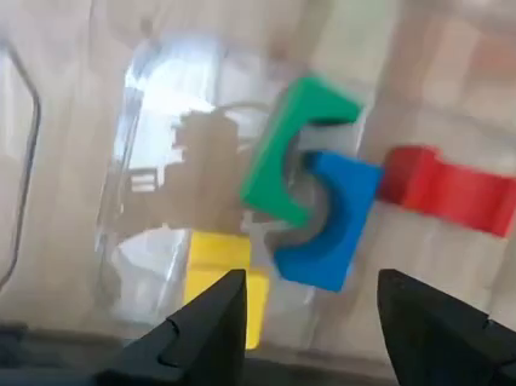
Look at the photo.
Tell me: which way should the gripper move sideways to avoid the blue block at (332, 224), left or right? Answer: left
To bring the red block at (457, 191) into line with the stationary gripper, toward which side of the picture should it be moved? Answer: left
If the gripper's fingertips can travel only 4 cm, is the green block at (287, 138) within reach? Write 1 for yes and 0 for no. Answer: 0
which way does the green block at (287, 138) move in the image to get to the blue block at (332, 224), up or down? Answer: down
